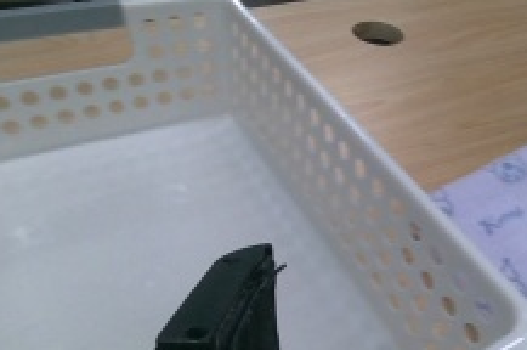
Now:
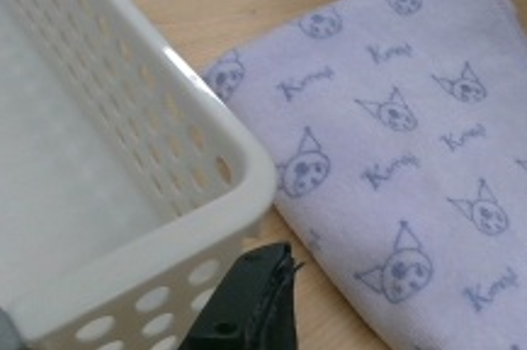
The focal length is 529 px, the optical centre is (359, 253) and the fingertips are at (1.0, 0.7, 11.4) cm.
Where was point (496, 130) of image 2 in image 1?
out of view
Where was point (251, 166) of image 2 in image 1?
[520, 313]
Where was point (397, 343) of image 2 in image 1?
out of view
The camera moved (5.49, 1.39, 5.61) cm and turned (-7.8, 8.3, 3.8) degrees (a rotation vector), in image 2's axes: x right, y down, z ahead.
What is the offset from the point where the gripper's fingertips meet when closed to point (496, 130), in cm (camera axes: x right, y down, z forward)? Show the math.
Same point in image 1: out of view, so can't triangulate
Depth: about 25.0 cm
Right of the camera = (x - centre x) * depth / focal length = (496 - 359) * 25.0 / 529 = 6.5 cm
Down from the camera = (y - centre y) * depth / focal length = (130 - 253) * 25.0 / 529 = -5.8 cm
From the fingertips = (right, down, depth) - fingertips = (6.5, -5.8, 25.0) - (1.0, 0.7, 11.4) = (5.5, -6.5, 13.6) cm
Between the fingers? no
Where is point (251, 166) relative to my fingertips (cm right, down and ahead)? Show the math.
Same point in image 1: (520, 313)
Lens distortion: small
Without the rotation = (520, 313) rotated by (7.8, -8.3, -3.8) degrees = (440, 232)
Disparity in x = 440 - 251 = 189 px
Pixels from centre = 440 - 359 = 81 px
Depth = (focal length * move right - pixels from centre * move ahead) / disparity = (529 * 5.49 - 81 * 5.61) / 189 = (2904.21 - 454.41) / 189 = 2449.8 / 189 = 13.0 cm
Right of the camera = (x - centre x) * depth / focal length = (251 - 359) * 13.0 / 529 = -2.7 cm
Down from the camera = (y - centre y) * depth / focal length = (166 - 253) * 13.0 / 529 = -2.1 cm
From the fingertips = (right, down, depth) - fingertips = (-2.7, -2.1, 13.0) - (1.0, 0.7, 11.4) = (-3.7, -2.8, 1.6) cm
Between the fingers? no
